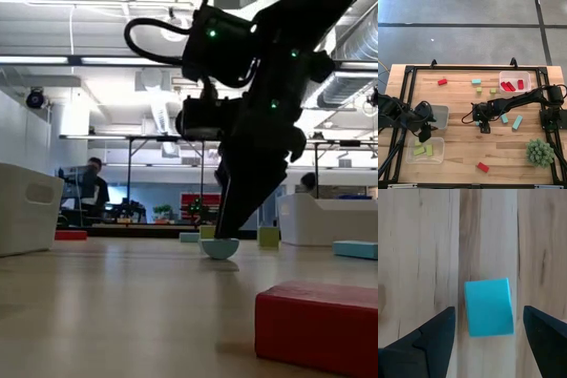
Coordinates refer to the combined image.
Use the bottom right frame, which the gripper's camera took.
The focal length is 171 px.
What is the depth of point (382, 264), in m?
0.140
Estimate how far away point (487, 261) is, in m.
0.135
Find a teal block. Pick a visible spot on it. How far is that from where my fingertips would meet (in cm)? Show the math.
Where the fingertips would meet: pixel (491, 312), depth: about 10.9 cm
Teal block: pixel (487, 306), depth: about 11.4 cm
Forward = object depth - fingertip depth = 11.4 - 10.9 = 0.5 cm
Right of the fingertips: about -0.2 cm
Down from the fingertips: about -0.3 cm
Total distance = sqrt(forward^2 + right^2 + down^2) = sqrt(0.5^2 + (-0.2)^2 + (-0.3)^2) = 0.6 cm
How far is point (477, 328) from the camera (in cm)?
11.4
